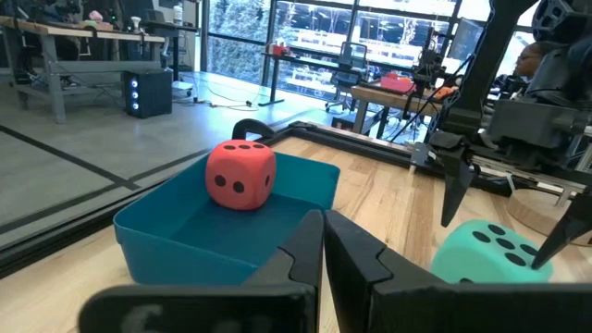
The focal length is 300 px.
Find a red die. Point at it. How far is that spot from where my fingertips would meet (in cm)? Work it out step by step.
Where the fingertips would meet: at (325, 221), depth: about 11.0 cm
Red die: at (241, 161), depth: about 39.2 cm
Ahead = object depth - fingertip depth = 39.2 - 11.0 = 28.2 cm
Right of the fingertips: about -8.3 cm
Down from the fingertips: about -2.9 cm
Distance = sqrt(ahead^2 + right^2 + down^2) = sqrt(28.2^2 + (-8.3)^2 + (-2.9)^2) = 29.5 cm
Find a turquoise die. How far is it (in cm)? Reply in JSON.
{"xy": [486, 254], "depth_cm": 27.5}
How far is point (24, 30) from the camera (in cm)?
263.1
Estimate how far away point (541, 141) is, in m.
0.234
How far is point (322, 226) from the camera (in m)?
0.090
